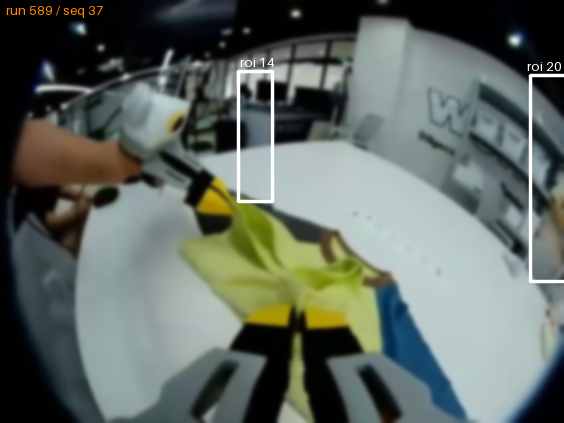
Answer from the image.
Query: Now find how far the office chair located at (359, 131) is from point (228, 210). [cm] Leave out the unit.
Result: 220
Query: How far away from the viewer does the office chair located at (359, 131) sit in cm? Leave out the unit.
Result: 195
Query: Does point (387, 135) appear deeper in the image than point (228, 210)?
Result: Yes
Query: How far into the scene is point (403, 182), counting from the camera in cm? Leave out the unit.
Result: 63
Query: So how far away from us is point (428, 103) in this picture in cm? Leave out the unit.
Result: 149
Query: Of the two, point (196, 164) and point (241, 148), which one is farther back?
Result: point (241, 148)
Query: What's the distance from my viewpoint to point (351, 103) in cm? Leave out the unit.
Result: 198
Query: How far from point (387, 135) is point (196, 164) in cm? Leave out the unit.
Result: 259
